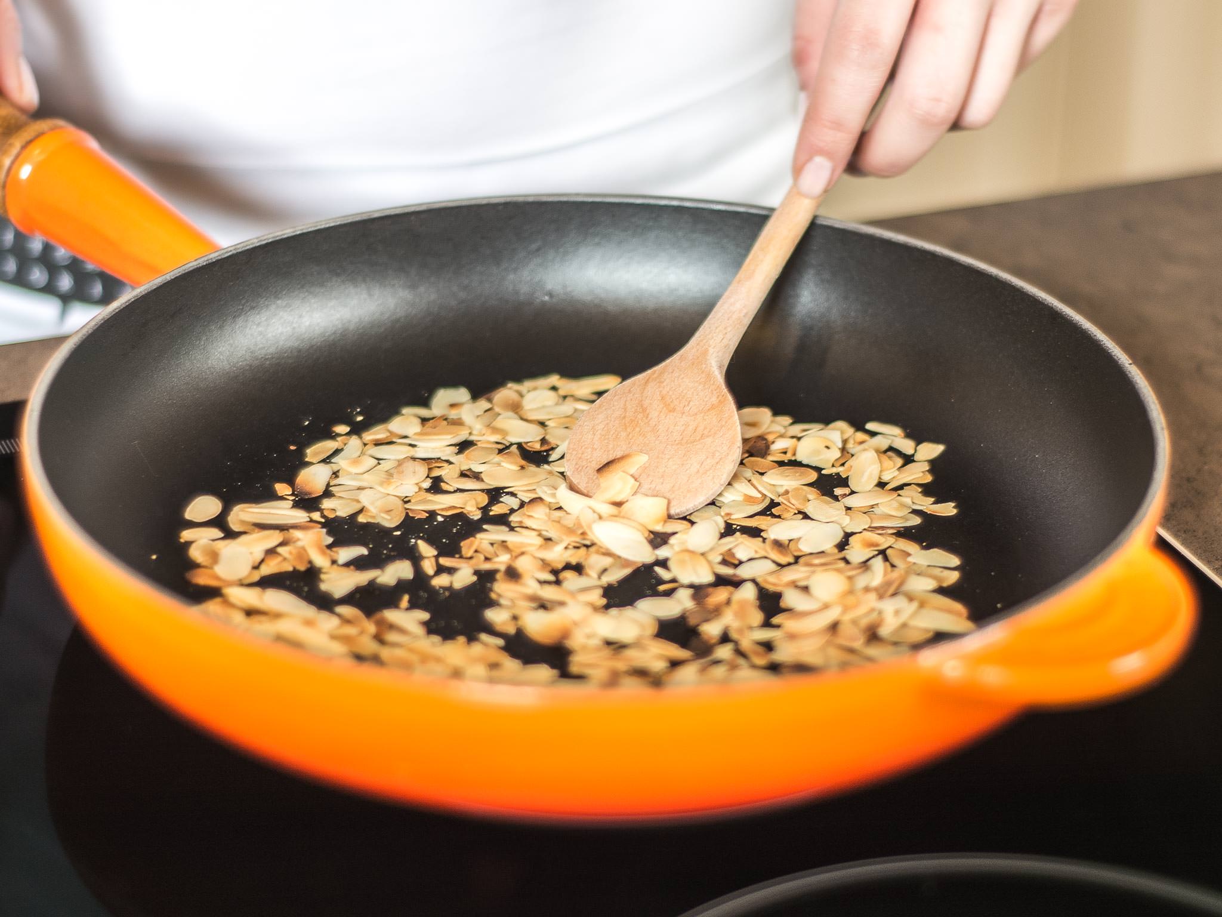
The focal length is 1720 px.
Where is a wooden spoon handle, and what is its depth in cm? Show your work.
Location: (754, 280)
Edge pixels: (707, 356), (805, 197)
Size in the image = √((805 - 707)² + (356 - 197)²) = 187 px
Real size ≈ 5.2 cm
Depth = focal length × real size / size in the image = 1720 × 5.2 / 187 = 47.8 cm
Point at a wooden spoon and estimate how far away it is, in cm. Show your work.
Location: (690, 389)
Edge pixels: (592, 494), (811, 198)
Size in the image = √((811 - 592)² + (494 - 198)²) = 368 px
Real size ≈ 9.9 cm
Depth = focal length × real size / size in the image = 1720 × 9.9 / 368 = 46.3 cm
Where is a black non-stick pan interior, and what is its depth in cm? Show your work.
Location: (600, 318)
Edge pixels: (70, 352), (1148, 395)
Size in the image = √((1148 - 70)² + (395 - 352)²) = 1079 px
Real size ≈ 30.4 cm
Depth = focal length × real size / size in the image = 1720 × 30.4 / 1079 = 48.5 cm
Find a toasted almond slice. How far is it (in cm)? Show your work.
Location: (271, 515)
Edge pixels: (236, 513), (309, 519)
Size in the image = √((309 - 236)² + (519 - 513)²) = 73 px
Real size ≈ 1.9 cm
Depth = focal length × real size / size in the image = 1720 × 1.9 / 73 = 44.8 cm
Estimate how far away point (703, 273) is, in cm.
51.8
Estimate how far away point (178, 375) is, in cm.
46.5
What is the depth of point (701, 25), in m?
0.572
